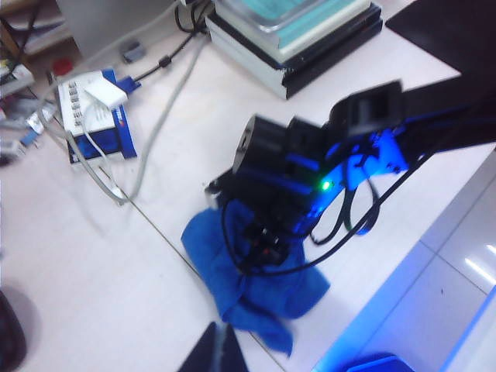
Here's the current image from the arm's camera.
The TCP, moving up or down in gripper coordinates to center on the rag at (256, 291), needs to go 0.248 meters down.
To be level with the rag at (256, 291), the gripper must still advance 0.258 meters.
